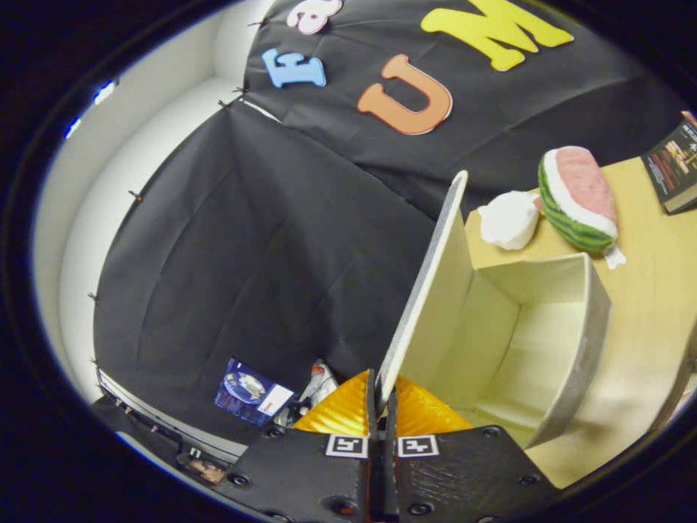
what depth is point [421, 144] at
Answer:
Approx. 72.8 centimetres
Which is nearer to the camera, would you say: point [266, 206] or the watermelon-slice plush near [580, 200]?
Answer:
The watermelon-slice plush near [580, 200]
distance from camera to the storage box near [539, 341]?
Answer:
Approx. 29.4 centimetres
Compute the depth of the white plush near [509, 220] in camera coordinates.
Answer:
Approx. 43.7 centimetres
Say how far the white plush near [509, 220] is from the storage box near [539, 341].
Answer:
Approx. 30.9 centimetres
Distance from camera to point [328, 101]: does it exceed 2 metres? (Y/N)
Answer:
N
